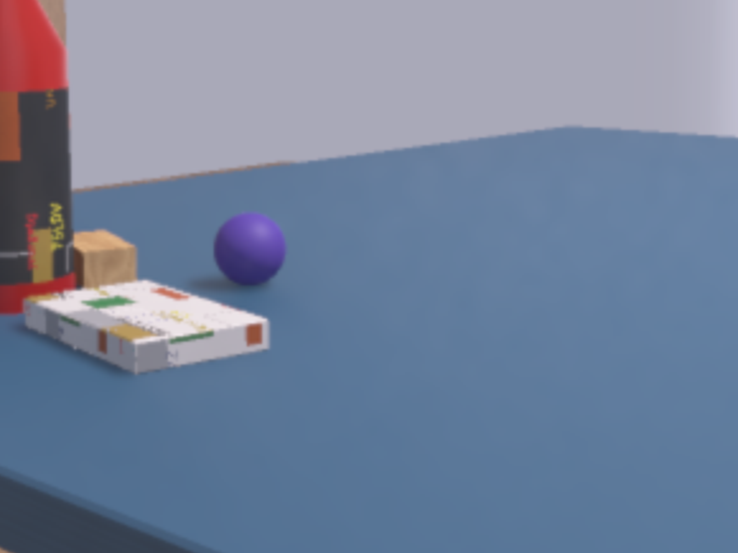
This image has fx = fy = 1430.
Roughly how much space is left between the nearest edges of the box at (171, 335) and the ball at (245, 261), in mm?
52
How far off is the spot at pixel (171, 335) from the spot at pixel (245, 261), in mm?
153
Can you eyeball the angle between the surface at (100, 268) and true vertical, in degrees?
0
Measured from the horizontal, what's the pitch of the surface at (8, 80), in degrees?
90
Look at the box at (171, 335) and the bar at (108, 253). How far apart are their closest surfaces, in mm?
59
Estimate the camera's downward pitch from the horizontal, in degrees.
11
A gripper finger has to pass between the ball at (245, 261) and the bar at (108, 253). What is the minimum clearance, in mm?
44
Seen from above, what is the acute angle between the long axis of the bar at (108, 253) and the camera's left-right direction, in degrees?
64
